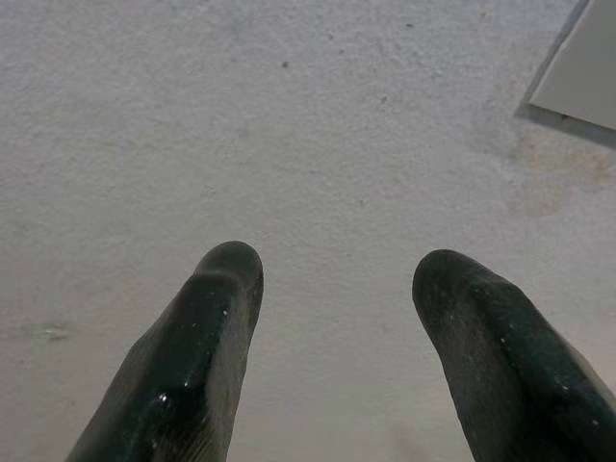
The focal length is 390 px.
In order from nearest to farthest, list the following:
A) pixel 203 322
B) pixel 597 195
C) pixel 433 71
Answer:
pixel 203 322, pixel 433 71, pixel 597 195

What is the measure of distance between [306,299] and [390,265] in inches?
1.95

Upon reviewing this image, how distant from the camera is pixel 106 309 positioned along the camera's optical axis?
193 mm

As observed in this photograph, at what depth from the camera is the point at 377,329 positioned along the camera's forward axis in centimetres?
24.3

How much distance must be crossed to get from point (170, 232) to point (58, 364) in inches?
4.12

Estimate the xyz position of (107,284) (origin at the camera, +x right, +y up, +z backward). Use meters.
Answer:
(-0.097, -0.025, -0.185)

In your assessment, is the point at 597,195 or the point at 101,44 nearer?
the point at 101,44

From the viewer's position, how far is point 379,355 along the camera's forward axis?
25.9cm

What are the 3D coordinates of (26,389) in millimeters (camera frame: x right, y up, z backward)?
(-155, -86, -212)

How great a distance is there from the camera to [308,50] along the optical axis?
0.473 feet

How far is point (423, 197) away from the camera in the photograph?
0.192m

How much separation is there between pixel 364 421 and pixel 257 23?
280mm

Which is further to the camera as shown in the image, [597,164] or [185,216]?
[597,164]

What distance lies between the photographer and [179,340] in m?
0.062

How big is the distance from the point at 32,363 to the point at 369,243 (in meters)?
0.186

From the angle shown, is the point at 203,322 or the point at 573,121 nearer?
the point at 203,322

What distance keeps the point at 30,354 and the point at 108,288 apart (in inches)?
2.37

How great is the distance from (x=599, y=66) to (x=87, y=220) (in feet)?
0.756

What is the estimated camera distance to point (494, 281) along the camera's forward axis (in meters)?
0.078

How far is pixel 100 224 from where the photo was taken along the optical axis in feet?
0.549

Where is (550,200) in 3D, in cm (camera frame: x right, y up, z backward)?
(12.9, 1.7, -21.0)

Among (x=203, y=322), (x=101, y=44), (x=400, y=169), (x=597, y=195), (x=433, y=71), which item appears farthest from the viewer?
(x=597, y=195)

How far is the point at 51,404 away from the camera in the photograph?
0.222 meters
